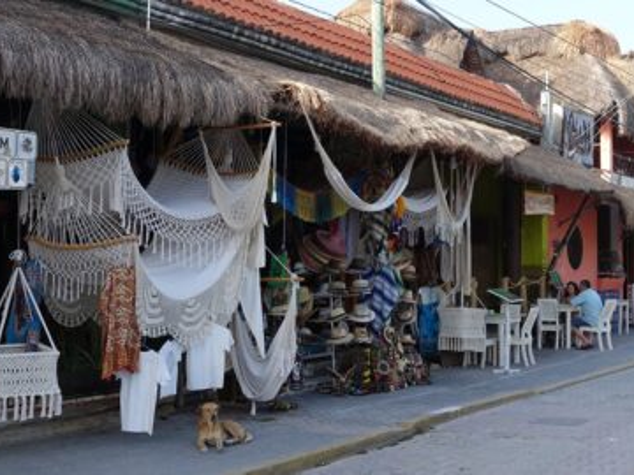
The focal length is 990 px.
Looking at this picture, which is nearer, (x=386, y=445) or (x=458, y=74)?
(x=386, y=445)

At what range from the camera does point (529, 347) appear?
1580cm

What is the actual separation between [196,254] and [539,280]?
1105 cm

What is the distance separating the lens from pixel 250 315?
10.4 m

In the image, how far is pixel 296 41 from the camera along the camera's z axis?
46.7 feet

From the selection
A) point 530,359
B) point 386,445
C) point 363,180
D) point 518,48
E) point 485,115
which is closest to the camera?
point 386,445

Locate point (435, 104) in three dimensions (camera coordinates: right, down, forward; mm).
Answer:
(2056, -2303, 17126)

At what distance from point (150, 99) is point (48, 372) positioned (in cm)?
243

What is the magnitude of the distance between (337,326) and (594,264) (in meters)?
13.0

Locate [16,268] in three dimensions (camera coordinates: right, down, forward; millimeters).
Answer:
(-2425, 250, 8276)

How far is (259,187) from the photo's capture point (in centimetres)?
1000

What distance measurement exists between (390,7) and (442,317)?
11748 mm

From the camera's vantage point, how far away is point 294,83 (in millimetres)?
10283

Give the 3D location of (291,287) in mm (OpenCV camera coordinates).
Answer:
(-277, 550, 10961)

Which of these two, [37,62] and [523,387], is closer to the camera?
[37,62]

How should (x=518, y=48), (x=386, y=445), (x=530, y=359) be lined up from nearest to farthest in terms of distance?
(x=386, y=445) < (x=530, y=359) < (x=518, y=48)

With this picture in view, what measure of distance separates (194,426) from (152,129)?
3070 mm

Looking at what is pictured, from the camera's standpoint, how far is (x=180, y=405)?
10.7m

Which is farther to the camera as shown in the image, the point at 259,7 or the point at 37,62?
the point at 259,7

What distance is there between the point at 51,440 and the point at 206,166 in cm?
294

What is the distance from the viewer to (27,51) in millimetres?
7825

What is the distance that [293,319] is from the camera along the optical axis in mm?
10646

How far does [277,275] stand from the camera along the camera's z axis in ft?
37.3
